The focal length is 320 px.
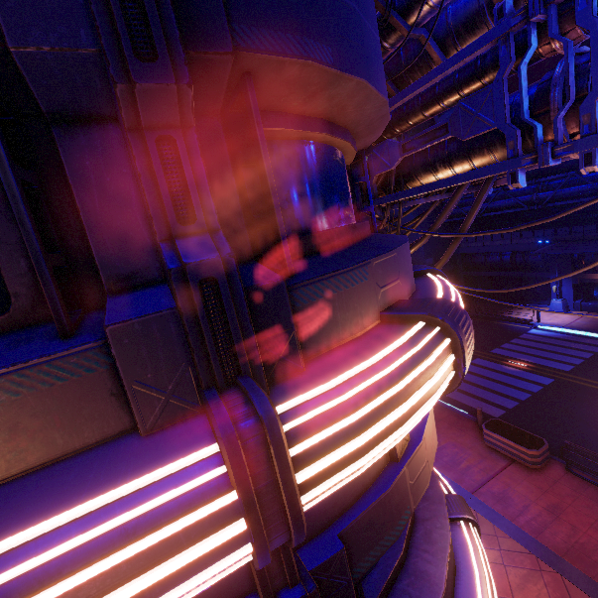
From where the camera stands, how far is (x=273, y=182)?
101 inches

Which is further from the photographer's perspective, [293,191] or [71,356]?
[293,191]

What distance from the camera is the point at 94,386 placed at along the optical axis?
202 cm

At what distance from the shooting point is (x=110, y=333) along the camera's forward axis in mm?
1911

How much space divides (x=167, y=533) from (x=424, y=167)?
28.2ft

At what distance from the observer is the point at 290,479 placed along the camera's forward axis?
5.69 feet

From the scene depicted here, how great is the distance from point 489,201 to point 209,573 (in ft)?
105

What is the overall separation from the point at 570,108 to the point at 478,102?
144 centimetres

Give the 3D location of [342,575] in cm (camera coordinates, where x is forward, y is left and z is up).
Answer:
(285, -39, -246)

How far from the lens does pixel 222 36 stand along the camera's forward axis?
78.9 inches

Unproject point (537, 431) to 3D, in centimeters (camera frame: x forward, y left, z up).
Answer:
(1417, -1056, -588)

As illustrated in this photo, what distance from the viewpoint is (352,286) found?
2904 millimetres

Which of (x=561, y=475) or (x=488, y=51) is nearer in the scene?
(x=488, y=51)

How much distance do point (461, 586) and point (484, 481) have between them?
8.78 m

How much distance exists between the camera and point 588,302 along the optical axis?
24.4 metres

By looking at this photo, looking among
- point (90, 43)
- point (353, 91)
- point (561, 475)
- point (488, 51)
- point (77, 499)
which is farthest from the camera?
point (561, 475)

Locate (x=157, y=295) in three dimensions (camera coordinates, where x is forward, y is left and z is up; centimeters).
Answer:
(227, 101, 3)

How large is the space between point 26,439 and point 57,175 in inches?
69.5

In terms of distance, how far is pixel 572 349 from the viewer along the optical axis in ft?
66.0

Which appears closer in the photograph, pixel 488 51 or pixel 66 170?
pixel 66 170

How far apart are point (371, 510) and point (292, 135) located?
3.89 metres

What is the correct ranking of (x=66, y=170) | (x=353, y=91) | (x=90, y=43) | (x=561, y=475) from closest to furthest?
(x=90, y=43) → (x=66, y=170) → (x=353, y=91) → (x=561, y=475)

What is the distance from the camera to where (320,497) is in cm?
202
